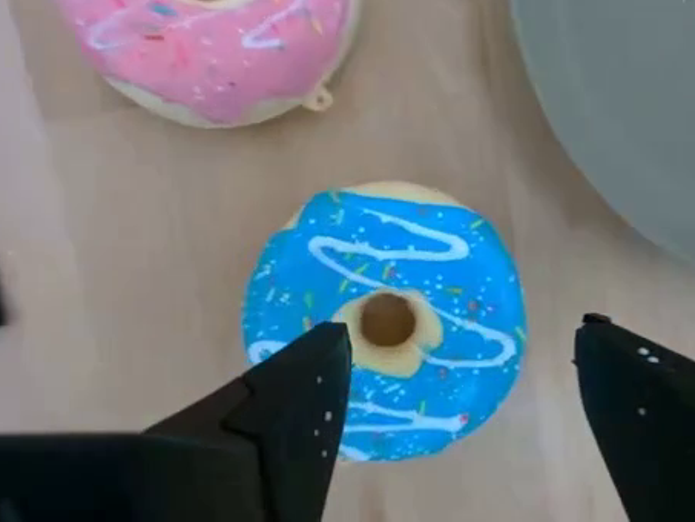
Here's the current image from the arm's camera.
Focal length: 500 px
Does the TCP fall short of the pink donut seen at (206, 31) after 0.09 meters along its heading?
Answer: no
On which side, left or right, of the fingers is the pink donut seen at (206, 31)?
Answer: left
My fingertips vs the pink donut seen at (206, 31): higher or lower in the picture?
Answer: lower
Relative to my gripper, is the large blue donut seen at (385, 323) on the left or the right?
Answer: left
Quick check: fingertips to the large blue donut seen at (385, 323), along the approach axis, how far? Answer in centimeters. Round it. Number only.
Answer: 4
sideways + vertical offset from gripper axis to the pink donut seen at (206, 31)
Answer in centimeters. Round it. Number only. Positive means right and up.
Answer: -6, 6
